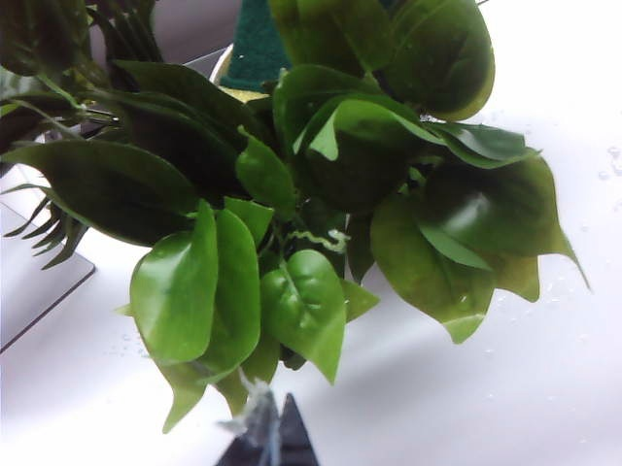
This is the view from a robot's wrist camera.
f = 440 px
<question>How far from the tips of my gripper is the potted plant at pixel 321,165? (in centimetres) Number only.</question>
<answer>9.2</answer>
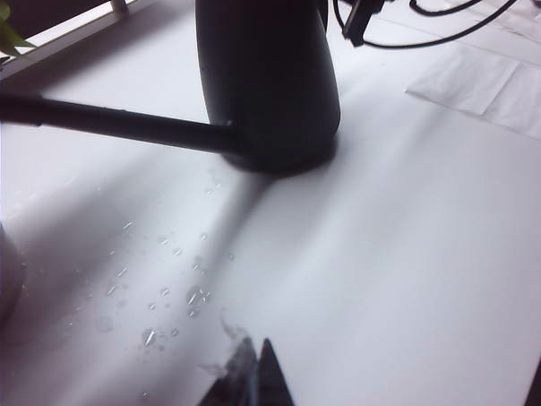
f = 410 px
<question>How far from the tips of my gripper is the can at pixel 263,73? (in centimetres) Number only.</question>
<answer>29.6</answer>
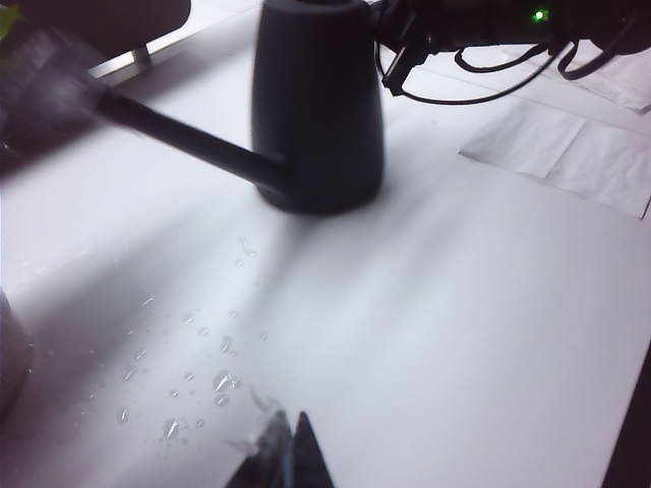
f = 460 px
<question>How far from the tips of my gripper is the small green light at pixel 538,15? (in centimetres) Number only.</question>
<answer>36.5</answer>
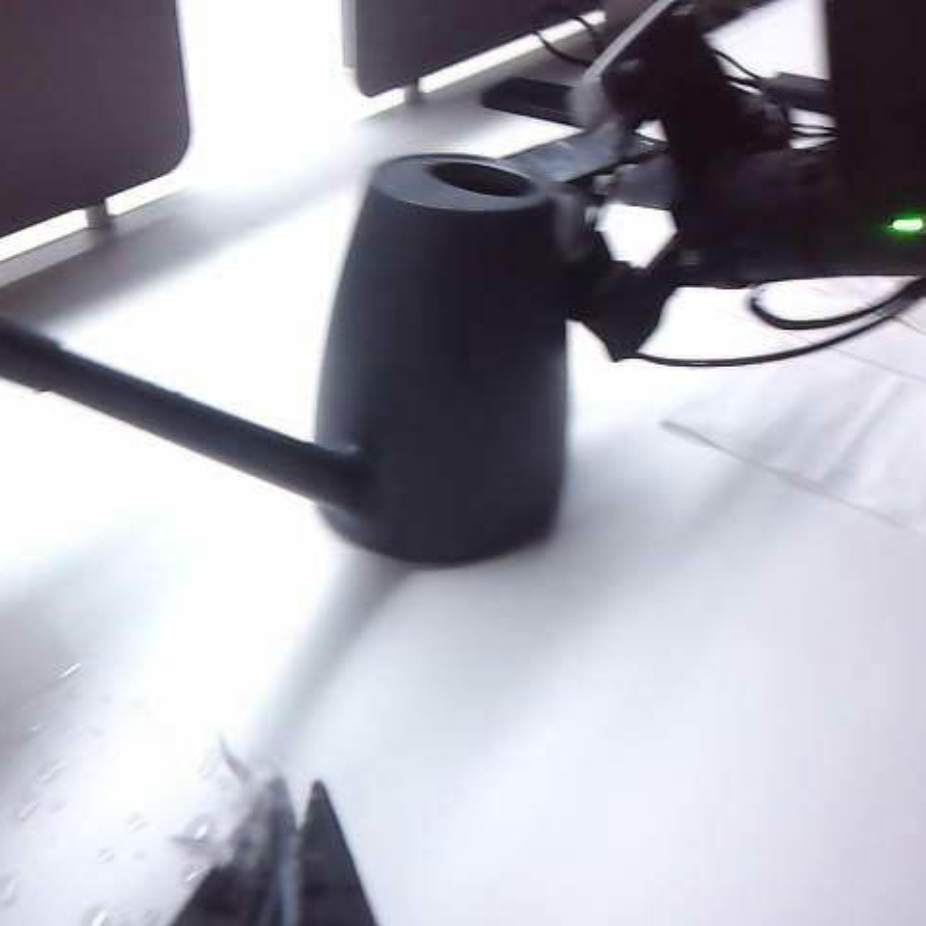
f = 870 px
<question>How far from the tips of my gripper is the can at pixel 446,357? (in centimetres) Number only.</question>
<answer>30.3</answer>
